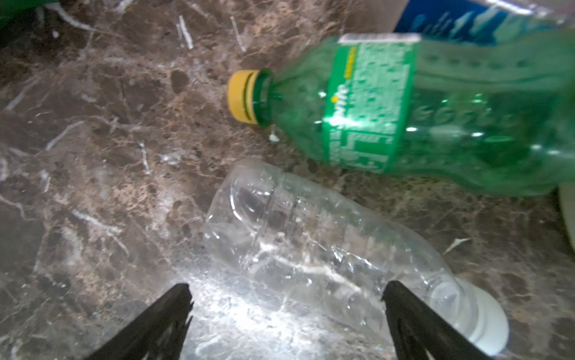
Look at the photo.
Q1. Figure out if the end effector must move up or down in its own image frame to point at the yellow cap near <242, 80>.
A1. Up.

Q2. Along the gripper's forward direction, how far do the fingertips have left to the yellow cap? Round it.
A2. Around 7 cm.

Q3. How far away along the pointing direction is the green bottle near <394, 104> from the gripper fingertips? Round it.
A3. Around 2 cm.

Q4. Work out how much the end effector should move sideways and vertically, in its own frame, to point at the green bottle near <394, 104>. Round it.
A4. Right 4 cm, up 8 cm.

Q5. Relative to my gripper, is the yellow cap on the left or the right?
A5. Left.

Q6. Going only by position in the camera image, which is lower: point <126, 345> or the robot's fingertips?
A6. Point <126, 345>.

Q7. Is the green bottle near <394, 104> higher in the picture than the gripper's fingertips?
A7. Yes.

